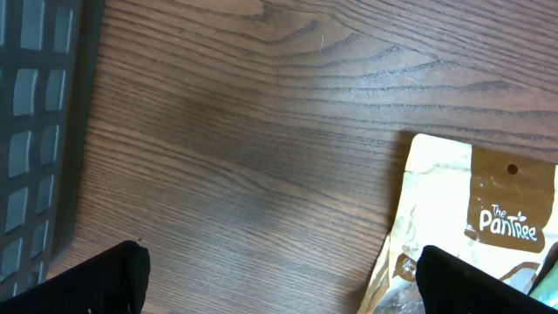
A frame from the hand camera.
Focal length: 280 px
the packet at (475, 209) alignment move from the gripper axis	right 13 cm / down 4 cm
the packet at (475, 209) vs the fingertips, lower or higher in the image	higher
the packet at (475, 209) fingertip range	16 cm
